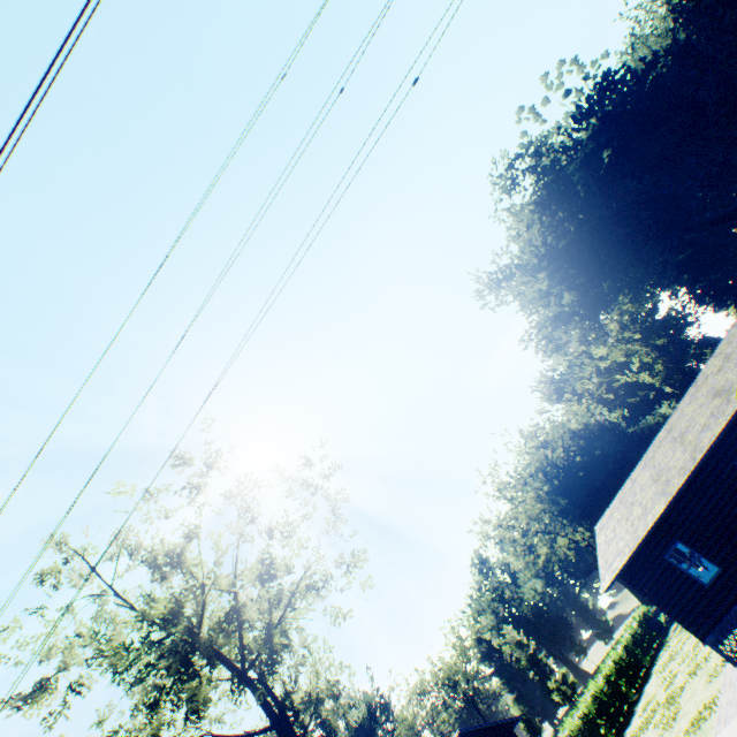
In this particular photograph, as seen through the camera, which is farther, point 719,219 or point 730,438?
point 719,219

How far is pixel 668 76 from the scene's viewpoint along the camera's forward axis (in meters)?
32.2

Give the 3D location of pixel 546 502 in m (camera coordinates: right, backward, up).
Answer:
(19.13, -39.62, -14.43)

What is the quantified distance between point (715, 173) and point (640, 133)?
11.9 m

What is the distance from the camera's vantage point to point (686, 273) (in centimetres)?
3594

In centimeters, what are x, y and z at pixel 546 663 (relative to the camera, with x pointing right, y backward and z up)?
(3461, -7169, -5746)

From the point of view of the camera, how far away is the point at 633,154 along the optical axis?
3098 centimetres

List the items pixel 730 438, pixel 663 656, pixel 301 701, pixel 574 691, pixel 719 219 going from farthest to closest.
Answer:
pixel 574 691, pixel 719 219, pixel 663 656, pixel 301 701, pixel 730 438

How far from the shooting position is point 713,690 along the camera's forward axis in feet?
49.0

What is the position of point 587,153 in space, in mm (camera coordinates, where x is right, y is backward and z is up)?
(18836, -31641, 18441)

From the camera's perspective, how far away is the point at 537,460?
39719 mm

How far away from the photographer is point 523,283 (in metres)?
38.8

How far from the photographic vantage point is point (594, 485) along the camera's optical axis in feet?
133

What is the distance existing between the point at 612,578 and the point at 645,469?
651 cm

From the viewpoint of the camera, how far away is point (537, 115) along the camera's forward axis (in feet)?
127

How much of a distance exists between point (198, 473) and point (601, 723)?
3129 cm

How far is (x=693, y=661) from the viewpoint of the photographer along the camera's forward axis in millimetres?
20172

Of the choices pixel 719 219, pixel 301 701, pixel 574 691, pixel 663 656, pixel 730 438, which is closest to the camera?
pixel 730 438

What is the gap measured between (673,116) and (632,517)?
104 feet

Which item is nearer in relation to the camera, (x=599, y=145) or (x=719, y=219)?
(x=599, y=145)

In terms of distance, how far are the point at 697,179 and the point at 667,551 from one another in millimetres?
38953

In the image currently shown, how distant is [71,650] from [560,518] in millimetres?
42765

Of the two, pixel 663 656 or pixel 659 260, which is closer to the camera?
pixel 663 656
